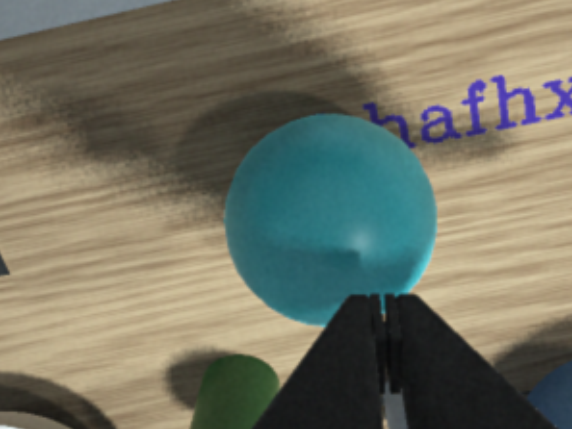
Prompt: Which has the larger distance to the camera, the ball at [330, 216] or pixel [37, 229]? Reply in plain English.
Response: Ranking the ball at [330, 216] and pixel [37, 229] by depth, the farther comes out as pixel [37, 229].

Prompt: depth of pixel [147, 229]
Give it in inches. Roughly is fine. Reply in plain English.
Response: The z-distance from the camera to pixel [147, 229] is 9 in.

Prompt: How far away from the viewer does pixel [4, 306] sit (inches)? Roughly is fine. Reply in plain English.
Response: Judging by eye, pixel [4, 306] is 9 in from the camera.

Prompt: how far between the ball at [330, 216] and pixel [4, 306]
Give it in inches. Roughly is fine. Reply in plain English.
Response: The segment joining the ball at [330, 216] and pixel [4, 306] has a length of 6 in.

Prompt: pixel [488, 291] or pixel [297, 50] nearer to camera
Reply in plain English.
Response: Between pixel [488, 291] and pixel [297, 50], the one more in the foreground is pixel [297, 50].

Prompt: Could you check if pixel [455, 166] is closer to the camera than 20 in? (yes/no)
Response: Yes.

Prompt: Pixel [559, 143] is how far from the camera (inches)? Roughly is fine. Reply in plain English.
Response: The range from the camera to pixel [559, 143] is 8 in.

